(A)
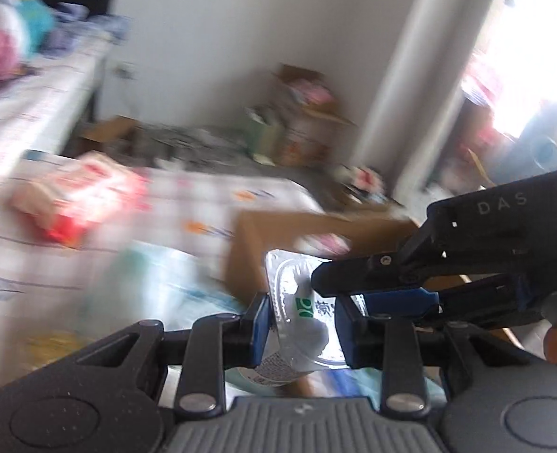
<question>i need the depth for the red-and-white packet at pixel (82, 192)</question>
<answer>~0.45 m</answer>
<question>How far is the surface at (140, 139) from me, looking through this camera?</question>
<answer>~1.63 m</answer>
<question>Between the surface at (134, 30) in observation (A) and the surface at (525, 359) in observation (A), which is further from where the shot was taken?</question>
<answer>the surface at (134, 30) in observation (A)</answer>
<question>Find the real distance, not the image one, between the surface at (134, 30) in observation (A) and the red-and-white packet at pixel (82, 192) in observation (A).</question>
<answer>~1.54 m</answer>
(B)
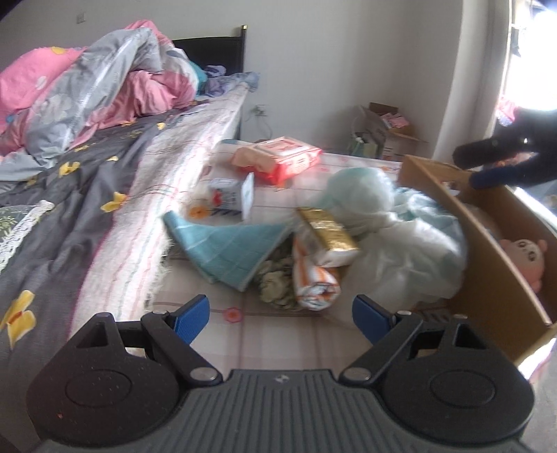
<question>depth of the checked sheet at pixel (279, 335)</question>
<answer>~0.26 m</answer>
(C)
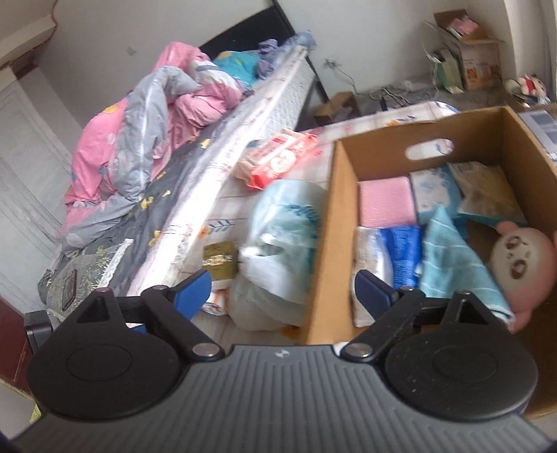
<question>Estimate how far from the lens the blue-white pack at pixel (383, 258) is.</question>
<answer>~0.29 m</answer>
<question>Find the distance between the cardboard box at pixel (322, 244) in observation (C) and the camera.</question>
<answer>~0.27 m</answer>
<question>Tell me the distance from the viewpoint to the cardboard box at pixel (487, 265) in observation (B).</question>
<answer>~0.23 m</answer>
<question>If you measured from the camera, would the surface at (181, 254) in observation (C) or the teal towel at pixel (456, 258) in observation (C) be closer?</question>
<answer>the teal towel at pixel (456, 258) in observation (C)</answer>
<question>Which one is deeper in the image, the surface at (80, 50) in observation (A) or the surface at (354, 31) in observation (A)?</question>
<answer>the surface at (354, 31) in observation (A)</answer>
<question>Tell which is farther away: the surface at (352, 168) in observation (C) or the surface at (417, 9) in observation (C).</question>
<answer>the surface at (417, 9) in observation (C)</answer>
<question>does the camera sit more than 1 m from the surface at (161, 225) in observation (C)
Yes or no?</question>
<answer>no</answer>
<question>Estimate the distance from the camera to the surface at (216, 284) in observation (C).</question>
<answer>~0.37 m</answer>
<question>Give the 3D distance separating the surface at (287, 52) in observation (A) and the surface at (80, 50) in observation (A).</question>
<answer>~1.18 m</answer>
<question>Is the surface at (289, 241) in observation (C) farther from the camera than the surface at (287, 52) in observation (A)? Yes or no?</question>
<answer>no</answer>
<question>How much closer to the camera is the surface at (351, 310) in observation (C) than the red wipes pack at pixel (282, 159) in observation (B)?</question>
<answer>0.20 m</answer>
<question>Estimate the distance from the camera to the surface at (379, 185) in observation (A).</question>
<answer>~1.74 m</answer>
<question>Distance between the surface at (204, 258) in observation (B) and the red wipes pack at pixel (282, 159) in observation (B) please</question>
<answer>~0.28 m</answer>
